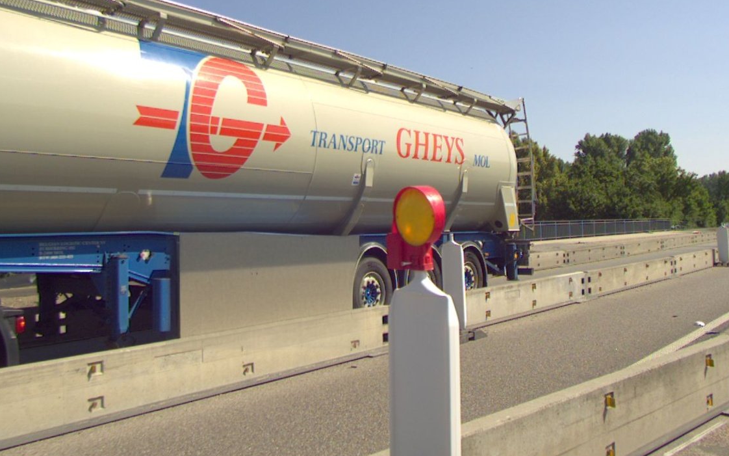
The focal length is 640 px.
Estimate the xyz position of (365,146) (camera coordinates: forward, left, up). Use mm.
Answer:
(8861, -1, 1084)

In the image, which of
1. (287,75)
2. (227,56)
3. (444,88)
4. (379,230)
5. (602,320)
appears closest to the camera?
(227,56)

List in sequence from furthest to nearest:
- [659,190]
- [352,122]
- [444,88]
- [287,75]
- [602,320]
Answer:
[659,190] → [444,88] → [602,320] → [352,122] → [287,75]

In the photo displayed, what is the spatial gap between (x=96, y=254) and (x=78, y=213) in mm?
477

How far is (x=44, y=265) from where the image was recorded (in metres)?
5.95

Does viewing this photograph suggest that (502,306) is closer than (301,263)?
No

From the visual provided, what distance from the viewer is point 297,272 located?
307 inches

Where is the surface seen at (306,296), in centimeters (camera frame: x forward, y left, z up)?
(792, 71, -80)

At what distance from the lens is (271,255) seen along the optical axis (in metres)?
7.49

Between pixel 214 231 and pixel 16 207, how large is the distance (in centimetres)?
250

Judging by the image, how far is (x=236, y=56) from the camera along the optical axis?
7.60 metres

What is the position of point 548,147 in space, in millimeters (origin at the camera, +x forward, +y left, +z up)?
(71577, -20088, 8520)

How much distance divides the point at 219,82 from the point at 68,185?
8.39 ft

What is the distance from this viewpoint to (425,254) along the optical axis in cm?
1007

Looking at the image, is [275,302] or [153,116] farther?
[275,302]

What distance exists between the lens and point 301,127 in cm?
789

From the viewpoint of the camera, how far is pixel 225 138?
701cm

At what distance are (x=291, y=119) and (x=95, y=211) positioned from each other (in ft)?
8.51

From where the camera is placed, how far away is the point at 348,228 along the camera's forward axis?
9.48 metres

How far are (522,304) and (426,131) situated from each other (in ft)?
9.73

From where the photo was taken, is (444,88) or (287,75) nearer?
(287,75)

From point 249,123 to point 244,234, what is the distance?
1.54 m

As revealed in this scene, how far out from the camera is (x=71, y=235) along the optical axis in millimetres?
6218
